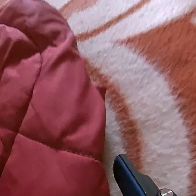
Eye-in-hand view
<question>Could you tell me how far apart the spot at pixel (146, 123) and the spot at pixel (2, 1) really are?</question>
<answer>487 millimeters</answer>
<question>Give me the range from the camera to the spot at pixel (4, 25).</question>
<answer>146 millimeters</answer>
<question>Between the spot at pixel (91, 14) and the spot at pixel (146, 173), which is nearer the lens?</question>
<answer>The spot at pixel (146, 173)</answer>
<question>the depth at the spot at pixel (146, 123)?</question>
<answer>158 millimeters</answer>
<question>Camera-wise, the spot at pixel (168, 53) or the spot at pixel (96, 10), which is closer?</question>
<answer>The spot at pixel (168, 53)</answer>
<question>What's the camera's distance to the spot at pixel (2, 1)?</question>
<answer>415 millimeters</answer>
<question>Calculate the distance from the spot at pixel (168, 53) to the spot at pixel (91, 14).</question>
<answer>142 millimeters</answer>
